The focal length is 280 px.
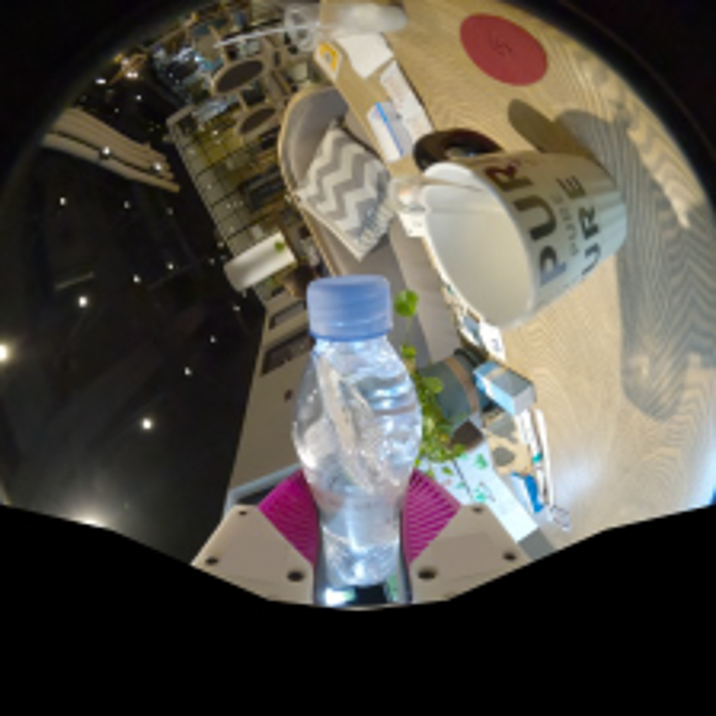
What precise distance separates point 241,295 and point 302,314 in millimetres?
1397

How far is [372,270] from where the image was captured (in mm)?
1375

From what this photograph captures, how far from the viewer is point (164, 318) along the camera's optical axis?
2873 mm

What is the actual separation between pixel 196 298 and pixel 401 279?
3.749 m

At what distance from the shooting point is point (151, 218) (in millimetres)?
3147

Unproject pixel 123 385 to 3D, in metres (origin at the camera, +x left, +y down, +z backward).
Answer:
(2.213, 0.269, -1.871)

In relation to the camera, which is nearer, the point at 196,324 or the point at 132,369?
the point at 132,369

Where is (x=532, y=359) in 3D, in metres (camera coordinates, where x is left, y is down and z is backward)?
(-0.227, 0.004, -0.318)

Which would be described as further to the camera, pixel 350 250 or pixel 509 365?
pixel 350 250

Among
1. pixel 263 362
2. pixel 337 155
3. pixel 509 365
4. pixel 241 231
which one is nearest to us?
pixel 509 365

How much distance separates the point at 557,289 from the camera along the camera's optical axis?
98mm

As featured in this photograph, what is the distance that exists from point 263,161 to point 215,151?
1229mm

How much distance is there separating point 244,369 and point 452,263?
4.418 m

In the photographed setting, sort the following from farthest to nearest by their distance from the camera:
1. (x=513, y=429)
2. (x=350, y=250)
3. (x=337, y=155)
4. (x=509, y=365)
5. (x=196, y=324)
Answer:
(x=196, y=324), (x=350, y=250), (x=337, y=155), (x=513, y=429), (x=509, y=365)

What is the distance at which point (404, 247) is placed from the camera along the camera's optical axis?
1.174m

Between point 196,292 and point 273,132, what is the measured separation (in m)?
3.789

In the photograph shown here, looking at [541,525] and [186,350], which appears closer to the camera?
[541,525]

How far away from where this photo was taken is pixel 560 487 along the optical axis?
331 millimetres

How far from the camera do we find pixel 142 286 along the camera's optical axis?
8.415 feet

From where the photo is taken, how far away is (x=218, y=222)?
4.952 metres

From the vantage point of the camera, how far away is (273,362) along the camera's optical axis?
396.3cm

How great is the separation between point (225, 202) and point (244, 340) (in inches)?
125.34

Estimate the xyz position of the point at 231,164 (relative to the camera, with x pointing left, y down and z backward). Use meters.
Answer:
(2.758, -4.132, -4.441)
